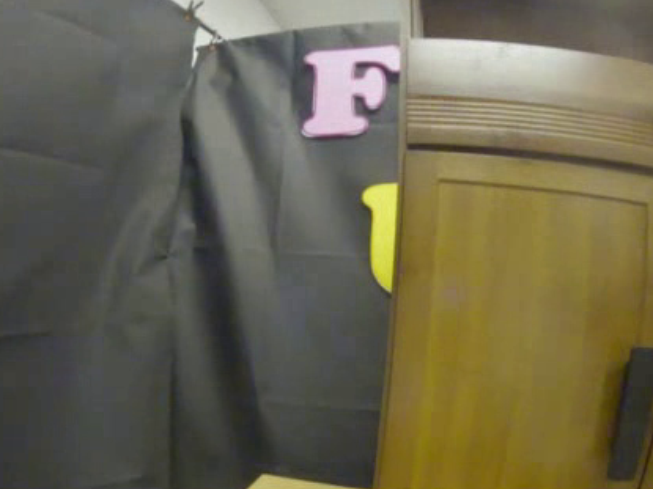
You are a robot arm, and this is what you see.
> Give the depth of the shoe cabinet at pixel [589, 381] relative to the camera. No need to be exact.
36 centimeters or so.
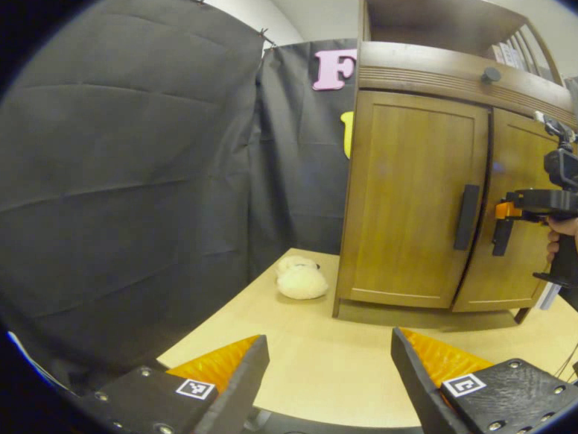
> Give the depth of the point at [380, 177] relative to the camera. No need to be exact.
35 centimeters or so.
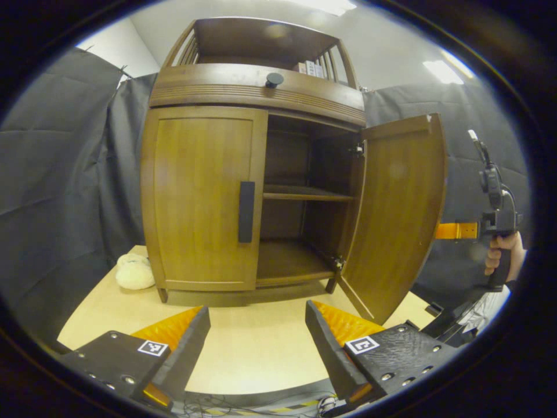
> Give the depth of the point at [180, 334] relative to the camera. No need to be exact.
8 centimeters or so.
